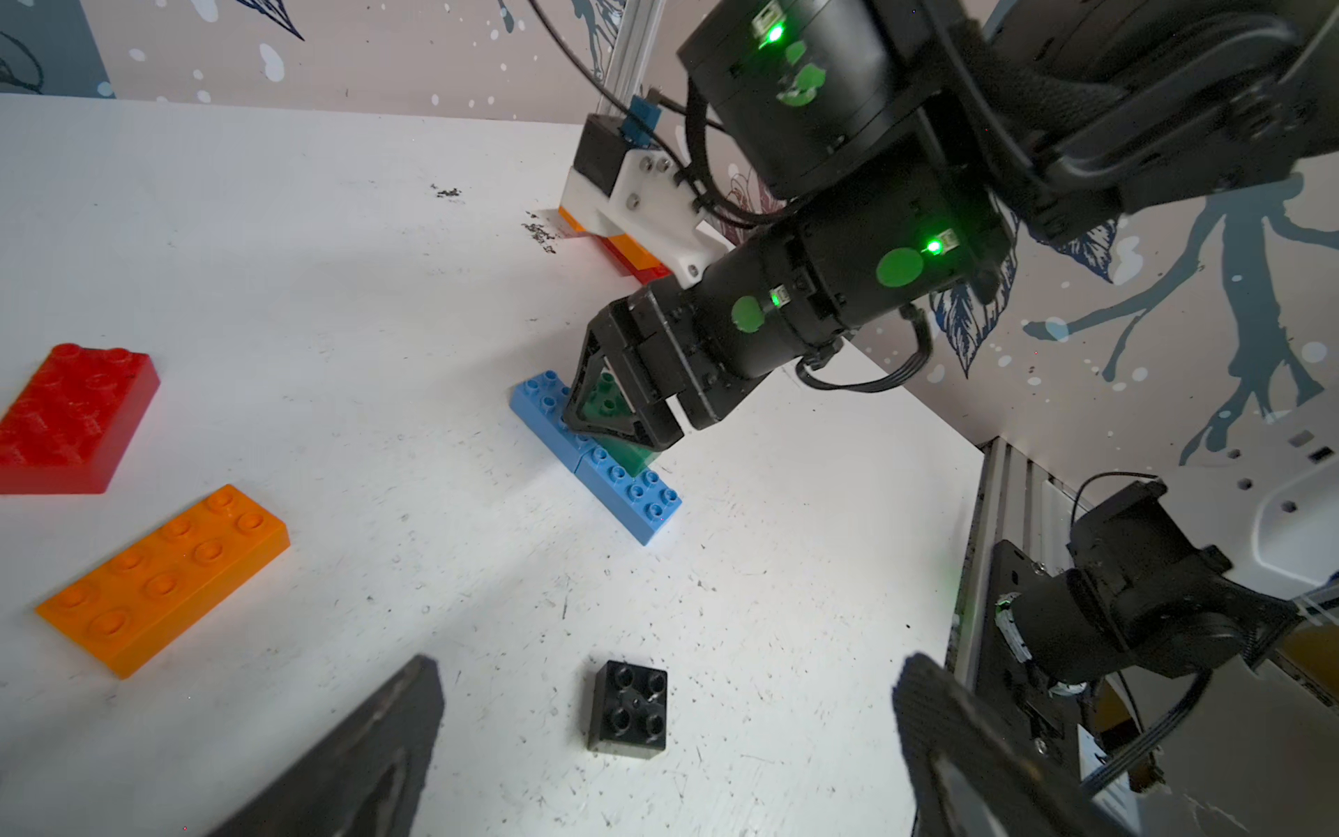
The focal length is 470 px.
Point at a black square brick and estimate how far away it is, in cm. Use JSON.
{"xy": [630, 711], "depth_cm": 21.2}
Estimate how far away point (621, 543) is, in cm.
29.0
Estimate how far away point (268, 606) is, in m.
0.20
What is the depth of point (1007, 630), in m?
0.36
